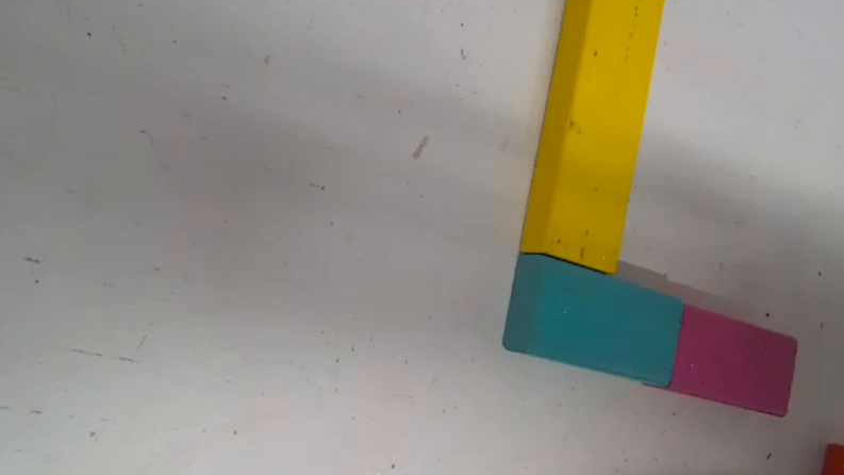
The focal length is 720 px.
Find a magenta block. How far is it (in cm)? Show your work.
Location: (732, 360)
Endpoints: (725, 405), (744, 321)
Apparent span = √((744 - 725)² + (405 - 321)²) = 86 px
Real span ≈ 2.9 cm
Depth = focal length · real span / apparent span = 720 · 2.9 / 86 = 24.3 cm
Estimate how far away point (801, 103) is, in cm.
28.4
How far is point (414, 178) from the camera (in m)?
0.22
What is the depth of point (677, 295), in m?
0.26
